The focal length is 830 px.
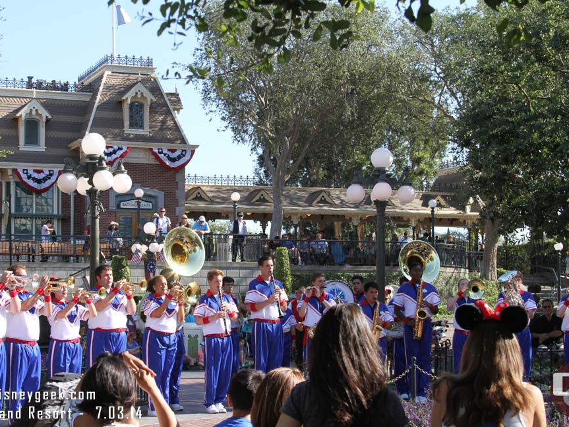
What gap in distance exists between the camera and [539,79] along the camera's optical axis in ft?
70.6

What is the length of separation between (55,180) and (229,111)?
24.4 feet

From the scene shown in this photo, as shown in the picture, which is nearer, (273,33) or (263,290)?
(273,33)

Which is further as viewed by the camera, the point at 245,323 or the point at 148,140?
the point at 148,140

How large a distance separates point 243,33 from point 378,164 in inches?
678

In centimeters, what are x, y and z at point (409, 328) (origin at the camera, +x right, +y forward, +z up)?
(176, 1168, -162)

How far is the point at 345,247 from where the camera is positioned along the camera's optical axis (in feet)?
94.7

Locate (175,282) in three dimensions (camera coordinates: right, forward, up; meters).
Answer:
(-1.40, 10.63, -0.88)

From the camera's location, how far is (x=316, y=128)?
34461 mm

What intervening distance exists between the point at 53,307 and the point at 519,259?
28857 millimetres

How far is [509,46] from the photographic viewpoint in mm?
6608

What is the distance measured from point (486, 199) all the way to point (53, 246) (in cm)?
1353

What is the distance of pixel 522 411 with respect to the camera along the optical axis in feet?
13.1

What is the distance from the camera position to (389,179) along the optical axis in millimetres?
12557

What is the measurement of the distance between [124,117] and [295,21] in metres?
26.4

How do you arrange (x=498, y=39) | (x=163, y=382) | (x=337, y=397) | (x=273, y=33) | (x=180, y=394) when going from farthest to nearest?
(x=498, y=39), (x=180, y=394), (x=163, y=382), (x=273, y=33), (x=337, y=397)

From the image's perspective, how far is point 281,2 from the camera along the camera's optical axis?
6.24 m

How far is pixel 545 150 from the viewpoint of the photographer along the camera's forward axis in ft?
67.8

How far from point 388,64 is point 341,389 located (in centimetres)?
3146

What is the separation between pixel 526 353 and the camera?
1215 cm

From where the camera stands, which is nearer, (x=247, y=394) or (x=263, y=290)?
(x=247, y=394)

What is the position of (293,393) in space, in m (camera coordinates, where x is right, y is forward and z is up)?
(0.04, 3.94, -0.85)

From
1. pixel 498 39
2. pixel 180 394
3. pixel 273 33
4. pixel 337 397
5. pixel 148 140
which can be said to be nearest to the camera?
pixel 337 397
